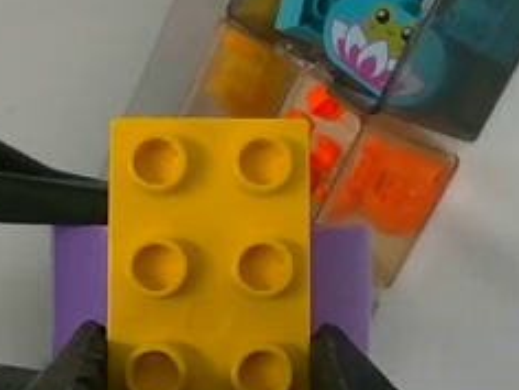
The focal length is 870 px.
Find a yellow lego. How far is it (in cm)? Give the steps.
Pixel: (210, 192)
Edges: (108, 323), (308, 323)
Span in the image = 308 - 108 = 200 px
True span ~ 3.1 cm
Depth = focal length * true span / span in the image = 870 * 3.1 / 200 = 13.5 cm
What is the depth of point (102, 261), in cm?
15.7
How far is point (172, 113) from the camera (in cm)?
54.5
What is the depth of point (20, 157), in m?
0.192
